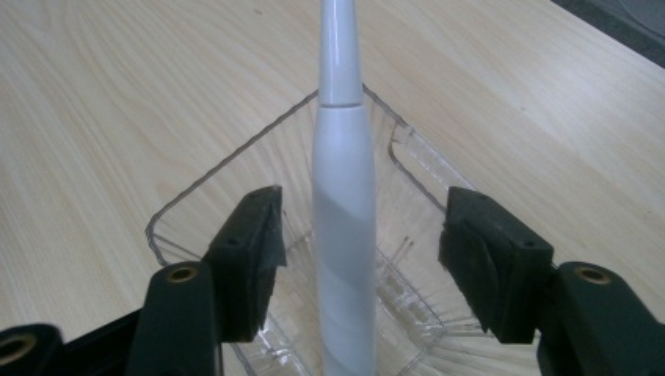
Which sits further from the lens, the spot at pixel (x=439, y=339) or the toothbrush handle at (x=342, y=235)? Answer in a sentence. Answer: I'd go with the spot at pixel (x=439, y=339).
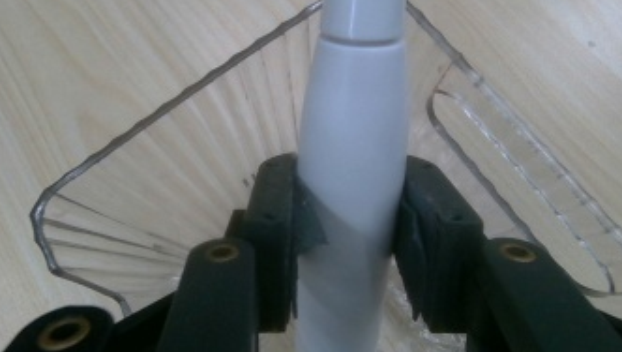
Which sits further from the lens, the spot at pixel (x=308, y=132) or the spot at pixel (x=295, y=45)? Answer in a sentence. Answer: I'd go with the spot at pixel (x=295, y=45).
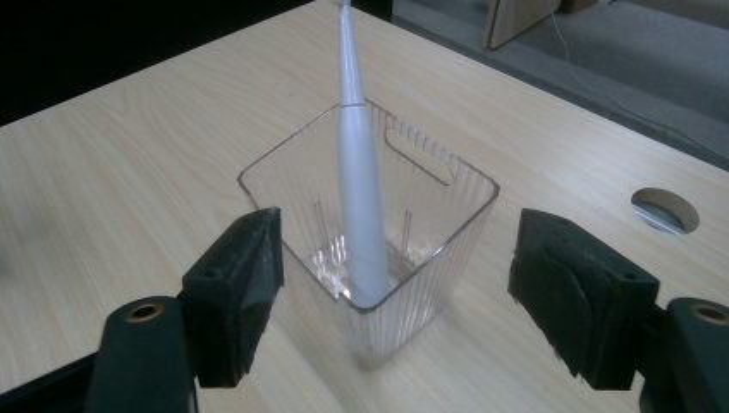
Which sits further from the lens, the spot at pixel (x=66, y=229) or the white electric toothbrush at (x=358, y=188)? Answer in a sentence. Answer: I'd go with the spot at pixel (x=66, y=229).
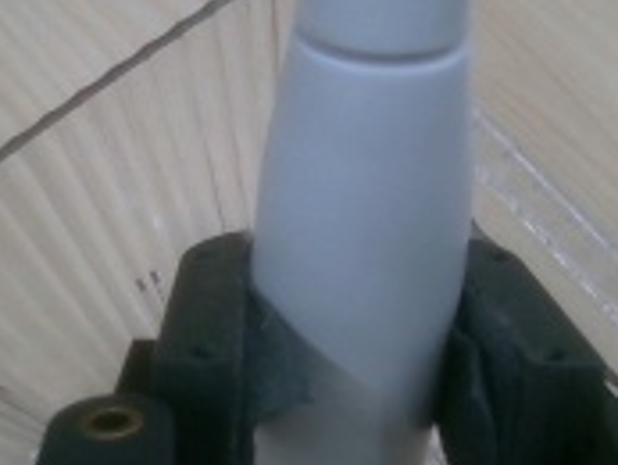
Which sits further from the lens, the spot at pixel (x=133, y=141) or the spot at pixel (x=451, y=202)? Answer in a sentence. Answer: I'd go with the spot at pixel (x=133, y=141).
